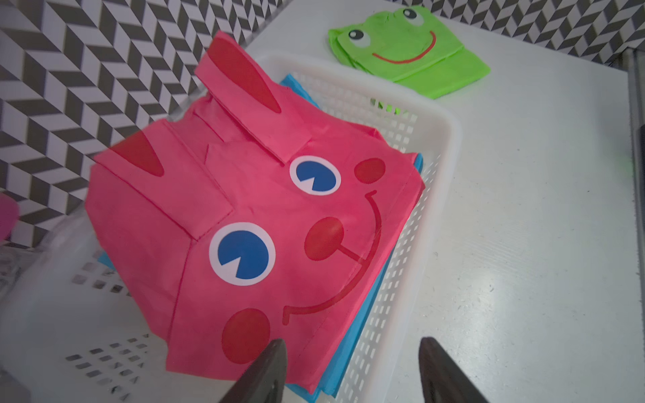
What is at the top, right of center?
It is a folded green item with a smiling frog-like face.

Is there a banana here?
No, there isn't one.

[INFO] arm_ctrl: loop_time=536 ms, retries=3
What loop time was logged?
The logged loop time was 536 ms.

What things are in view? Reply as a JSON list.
["pink folded item with a rabbit-like face", "green folded item with a frog-like face", "blue folded item", "white plastic basket", "white surface", "black, white and grey patterned surface", "dark gripper fingers"]

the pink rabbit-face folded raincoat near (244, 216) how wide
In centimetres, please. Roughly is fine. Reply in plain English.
Somewhere near 23cm.

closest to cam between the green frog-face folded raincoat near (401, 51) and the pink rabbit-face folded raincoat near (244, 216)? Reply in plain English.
The pink rabbit-face folded raincoat.

